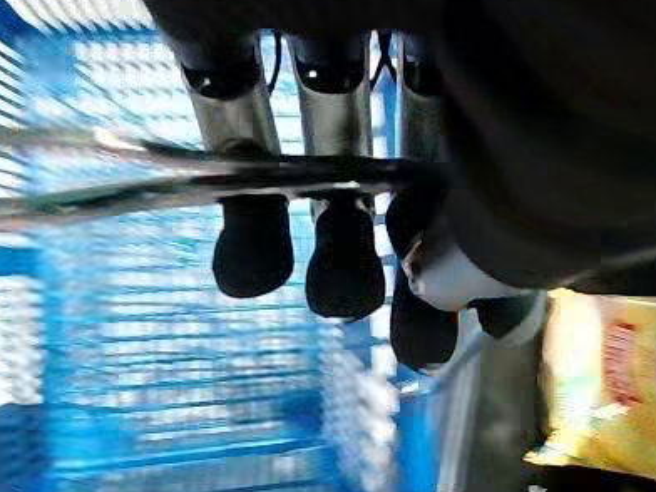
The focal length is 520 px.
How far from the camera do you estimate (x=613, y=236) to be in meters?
0.065

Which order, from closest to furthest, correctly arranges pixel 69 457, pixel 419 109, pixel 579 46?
pixel 579 46
pixel 419 109
pixel 69 457

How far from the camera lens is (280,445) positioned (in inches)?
14.75

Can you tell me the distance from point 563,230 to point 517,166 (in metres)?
0.011

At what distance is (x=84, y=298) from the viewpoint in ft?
1.214

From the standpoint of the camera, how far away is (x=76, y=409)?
0.364 m

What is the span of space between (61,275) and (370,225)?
0.303 m

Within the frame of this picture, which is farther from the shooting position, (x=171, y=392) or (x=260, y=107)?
(x=171, y=392)

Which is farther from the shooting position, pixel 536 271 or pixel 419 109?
pixel 419 109

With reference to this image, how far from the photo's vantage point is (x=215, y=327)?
0.380 metres

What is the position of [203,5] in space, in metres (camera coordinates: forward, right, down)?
(0.077, -0.017, -0.032)

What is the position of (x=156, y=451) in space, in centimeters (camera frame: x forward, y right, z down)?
(37.0, -12.6, 15.0)

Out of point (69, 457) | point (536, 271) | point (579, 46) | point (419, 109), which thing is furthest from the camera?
point (69, 457)

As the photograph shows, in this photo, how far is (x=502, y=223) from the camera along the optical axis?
0.072 meters

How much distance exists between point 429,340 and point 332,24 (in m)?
0.073

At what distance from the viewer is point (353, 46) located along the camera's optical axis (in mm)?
112

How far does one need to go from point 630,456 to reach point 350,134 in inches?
19.65

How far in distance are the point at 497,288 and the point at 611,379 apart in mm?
482

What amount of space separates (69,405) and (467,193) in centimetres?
37.2

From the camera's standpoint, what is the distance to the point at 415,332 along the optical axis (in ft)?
0.399

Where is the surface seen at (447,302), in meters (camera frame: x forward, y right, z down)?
(0.108, 0.025, 0.012)

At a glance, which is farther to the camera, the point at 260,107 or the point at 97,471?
the point at 97,471

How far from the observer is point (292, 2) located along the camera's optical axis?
7.2 centimetres
